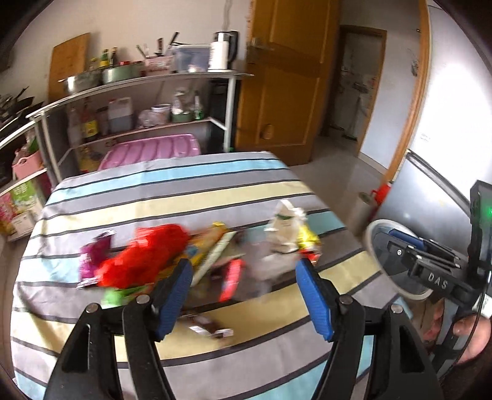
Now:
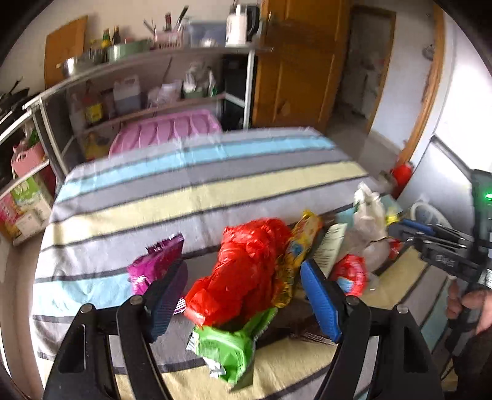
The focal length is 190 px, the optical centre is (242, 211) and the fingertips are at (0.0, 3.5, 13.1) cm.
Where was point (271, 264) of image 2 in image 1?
[161, 257]
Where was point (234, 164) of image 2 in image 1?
[178, 183]
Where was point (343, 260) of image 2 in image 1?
[228, 263]
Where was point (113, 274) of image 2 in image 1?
[74, 256]
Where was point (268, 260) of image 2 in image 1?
[157, 254]
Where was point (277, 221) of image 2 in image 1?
[174, 227]
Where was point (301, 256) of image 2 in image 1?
[198, 255]
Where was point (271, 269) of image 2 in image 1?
[159, 259]
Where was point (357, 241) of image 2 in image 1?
[266, 250]
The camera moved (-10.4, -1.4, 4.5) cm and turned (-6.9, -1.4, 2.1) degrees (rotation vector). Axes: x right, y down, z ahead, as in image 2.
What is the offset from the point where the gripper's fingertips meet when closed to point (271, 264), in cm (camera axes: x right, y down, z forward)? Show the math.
Same point in image 1: (161, 257)
Lens distortion: too large to triangulate
Depth ~ 14.3 cm
Right of the camera ~ 2.3 cm
Down from the camera ~ 4.1 cm
Offset = (right, down, depth) - fingertips = (2.3, 4.1, 14.3) - (0.0, 3.5, 13.1) = (2.3, 0.6, 1.2) cm
Between the fingers? maybe
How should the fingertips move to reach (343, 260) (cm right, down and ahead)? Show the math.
Same point in image 1: (228, 263)
Lens distortion: too large to triangulate
Depth ~ 15.6 cm
Right of the camera ~ 9.5 cm
Down from the camera ~ 4.6 cm
Offset = (right, down, depth) - fingertips = (9.5, 4.6, 15.6) - (0.0, 3.5, 13.1) = (9.5, 1.1, 2.5) cm
Between the fingers? no
